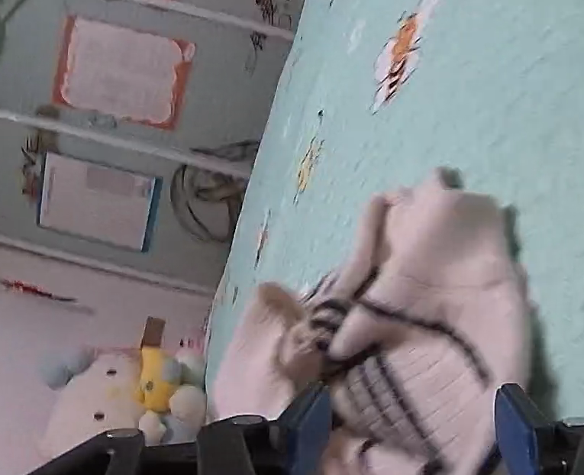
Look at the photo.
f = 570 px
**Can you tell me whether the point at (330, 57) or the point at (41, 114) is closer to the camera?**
The point at (330, 57)

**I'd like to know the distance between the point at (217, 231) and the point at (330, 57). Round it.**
Approx. 7ft

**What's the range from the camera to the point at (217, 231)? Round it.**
Approx. 9ft

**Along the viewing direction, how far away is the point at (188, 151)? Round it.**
Approx. 9ft

